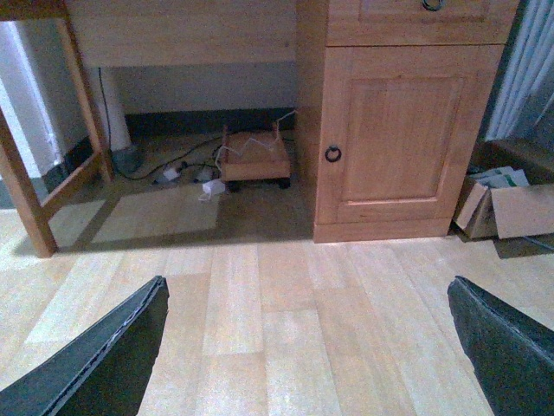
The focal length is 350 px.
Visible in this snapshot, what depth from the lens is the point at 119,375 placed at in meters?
0.075

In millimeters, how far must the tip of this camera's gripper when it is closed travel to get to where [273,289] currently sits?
785

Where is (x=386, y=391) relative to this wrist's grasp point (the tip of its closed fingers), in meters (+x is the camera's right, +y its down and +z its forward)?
(0.193, 0.308, 0.531)

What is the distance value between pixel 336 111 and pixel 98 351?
2.746 ft

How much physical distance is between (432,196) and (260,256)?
1.663 feet

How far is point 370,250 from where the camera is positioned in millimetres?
978

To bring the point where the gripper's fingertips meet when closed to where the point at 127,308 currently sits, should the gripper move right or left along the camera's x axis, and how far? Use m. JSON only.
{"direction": "left", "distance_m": 0.044}

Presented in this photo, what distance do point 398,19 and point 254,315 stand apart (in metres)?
0.725

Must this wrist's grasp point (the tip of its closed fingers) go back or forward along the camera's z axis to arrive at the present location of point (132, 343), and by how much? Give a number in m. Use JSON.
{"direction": "back", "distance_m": 0.021}

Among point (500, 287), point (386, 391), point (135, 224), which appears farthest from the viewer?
point (135, 224)

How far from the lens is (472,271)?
2.958 ft

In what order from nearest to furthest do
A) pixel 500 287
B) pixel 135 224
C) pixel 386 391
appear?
pixel 386 391 → pixel 500 287 → pixel 135 224

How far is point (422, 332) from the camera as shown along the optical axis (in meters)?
0.741

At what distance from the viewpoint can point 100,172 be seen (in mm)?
1355

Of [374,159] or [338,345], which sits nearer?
[338,345]

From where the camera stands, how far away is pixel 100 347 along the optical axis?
0.070 metres

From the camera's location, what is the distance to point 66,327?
0.764 m

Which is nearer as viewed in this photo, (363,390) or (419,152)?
(363,390)

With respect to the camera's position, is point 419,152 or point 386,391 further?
point 419,152

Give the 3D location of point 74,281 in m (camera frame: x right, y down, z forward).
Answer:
(-0.530, 0.181, 0.896)

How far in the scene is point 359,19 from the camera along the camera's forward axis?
735 millimetres

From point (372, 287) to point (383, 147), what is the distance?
355mm

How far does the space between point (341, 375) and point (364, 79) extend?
2.122 feet

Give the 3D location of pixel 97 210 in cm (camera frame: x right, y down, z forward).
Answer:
(-62.3, -0.7, 118.6)

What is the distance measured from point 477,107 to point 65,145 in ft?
4.285

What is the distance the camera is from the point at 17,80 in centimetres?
103.0

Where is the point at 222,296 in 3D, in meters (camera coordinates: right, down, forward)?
(-0.136, 0.208, 0.845)
